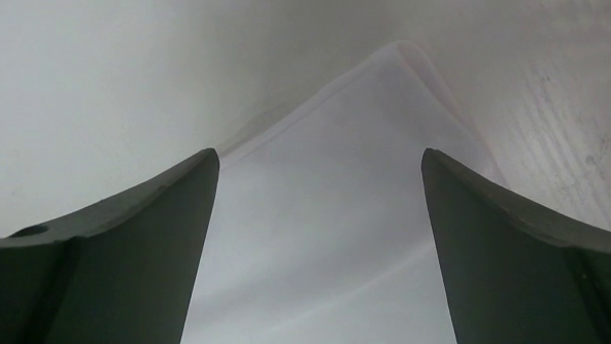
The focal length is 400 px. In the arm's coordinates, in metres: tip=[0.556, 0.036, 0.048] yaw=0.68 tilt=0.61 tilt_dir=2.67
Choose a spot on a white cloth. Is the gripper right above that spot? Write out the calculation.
White cloth: at (320, 265)
Where the gripper would land: (339, 128)
Error right in the picture ≈ -0.011 m
Error up in the picture ≈ -0.080 m
Picture right, in the arm's axes = (cos(yaw), sin(yaw)) = (cos(0.68), sin(0.68)) = (0.778, 0.629)
Picture up, in the arm's axes = (-sin(yaw), cos(yaw)) = (-0.629, 0.778)
Move = error right × picture right + error up × picture up = -0.011 × (0.778, 0.629) + (-0.080) × (-0.629, 0.778) = (0.042, -0.069) m
Goal = tip + move = (0.556, 0.036) + (0.042, -0.069) = (0.598, -0.033) m
Distance to move = √(0.042² + (-0.069)²) = 0.081 m
Lined up (within 0.02 m)? 0.081 ≥ 0.02, so no
